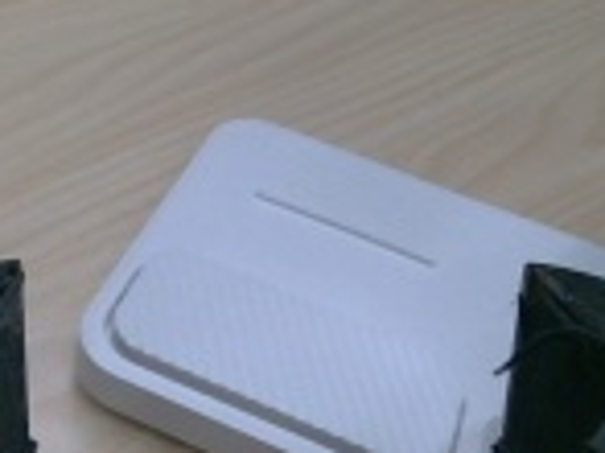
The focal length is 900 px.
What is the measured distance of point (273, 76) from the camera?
0.34 metres

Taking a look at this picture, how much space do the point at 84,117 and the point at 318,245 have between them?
9.8cm

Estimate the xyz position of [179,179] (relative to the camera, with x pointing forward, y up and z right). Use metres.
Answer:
(0.263, 0.014, -0.037)

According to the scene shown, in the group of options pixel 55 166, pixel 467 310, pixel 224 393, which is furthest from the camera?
pixel 55 166

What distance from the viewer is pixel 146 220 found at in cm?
27.1

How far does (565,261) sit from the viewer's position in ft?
0.92

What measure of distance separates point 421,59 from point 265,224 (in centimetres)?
14.2

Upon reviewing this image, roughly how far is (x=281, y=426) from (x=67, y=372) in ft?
0.19

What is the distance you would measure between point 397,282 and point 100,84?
13.1cm

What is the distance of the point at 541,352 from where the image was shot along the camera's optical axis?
9.5cm

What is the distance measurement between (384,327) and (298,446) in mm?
48

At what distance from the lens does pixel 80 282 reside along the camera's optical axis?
24.7cm

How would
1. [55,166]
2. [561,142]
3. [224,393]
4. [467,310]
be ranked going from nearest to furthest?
1. [224,393]
2. [467,310]
3. [55,166]
4. [561,142]

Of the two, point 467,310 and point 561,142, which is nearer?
point 467,310

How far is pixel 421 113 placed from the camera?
1.126 feet

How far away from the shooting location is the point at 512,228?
0.28m

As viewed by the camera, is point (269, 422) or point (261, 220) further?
point (261, 220)

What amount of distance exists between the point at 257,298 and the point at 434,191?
0.08 metres

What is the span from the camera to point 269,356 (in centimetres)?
22.4

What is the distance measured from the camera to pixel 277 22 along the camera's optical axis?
0.37 metres

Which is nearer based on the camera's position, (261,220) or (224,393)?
(224,393)

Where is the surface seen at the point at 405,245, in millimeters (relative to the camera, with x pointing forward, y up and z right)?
(267, -6, 29)

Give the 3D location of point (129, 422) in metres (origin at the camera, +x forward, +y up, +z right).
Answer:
(0.219, -0.049, -0.044)
